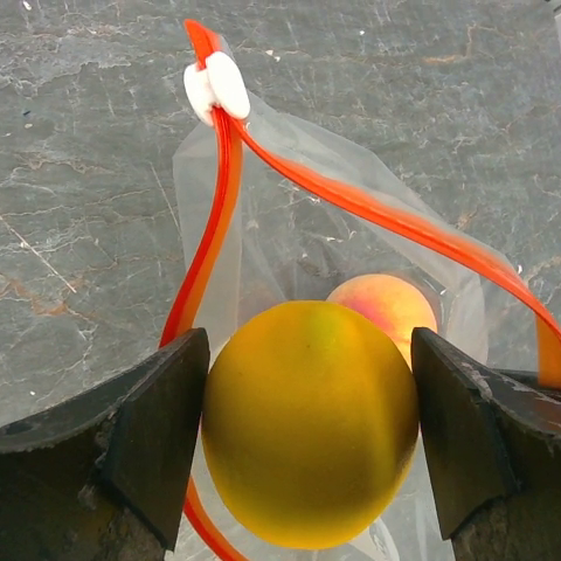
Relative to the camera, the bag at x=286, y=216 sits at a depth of 0.339 metres.
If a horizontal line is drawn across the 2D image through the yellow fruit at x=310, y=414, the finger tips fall above it.
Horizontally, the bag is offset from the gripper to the left.
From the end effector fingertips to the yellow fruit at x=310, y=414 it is 0.041 metres.
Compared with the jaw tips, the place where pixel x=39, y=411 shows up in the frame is lower.
